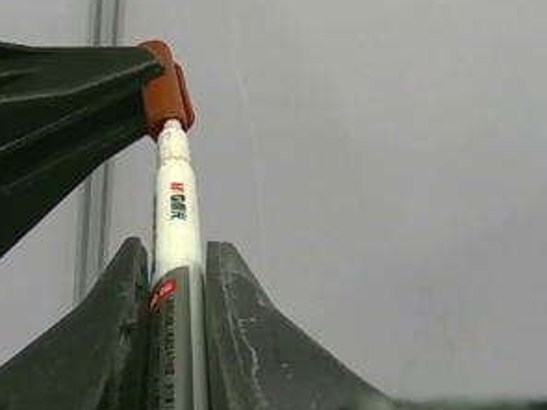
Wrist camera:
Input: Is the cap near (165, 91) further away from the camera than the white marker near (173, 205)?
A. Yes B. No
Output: A
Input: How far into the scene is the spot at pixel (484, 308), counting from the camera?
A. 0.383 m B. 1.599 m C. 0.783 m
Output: C
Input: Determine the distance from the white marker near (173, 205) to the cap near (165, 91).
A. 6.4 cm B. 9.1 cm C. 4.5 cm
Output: A
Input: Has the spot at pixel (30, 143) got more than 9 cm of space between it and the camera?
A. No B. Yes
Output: B
